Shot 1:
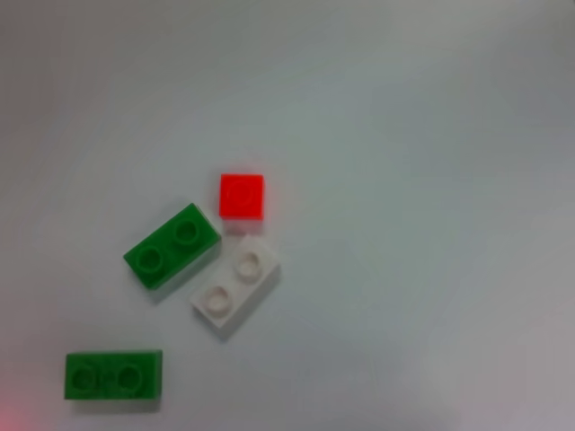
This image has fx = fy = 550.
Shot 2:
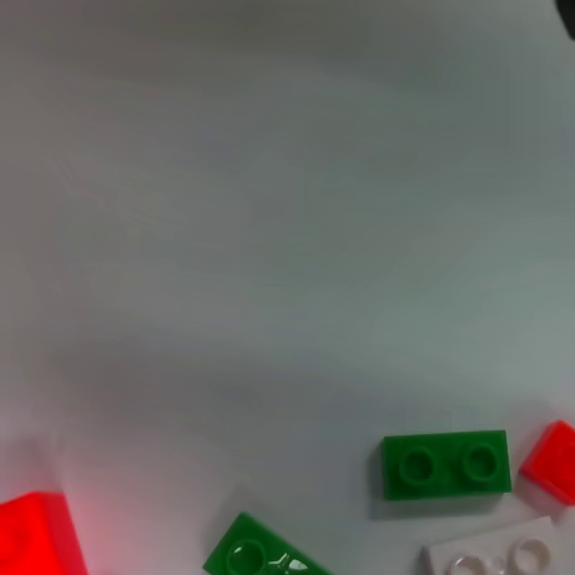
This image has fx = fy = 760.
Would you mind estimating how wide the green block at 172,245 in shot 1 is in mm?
16 millimetres
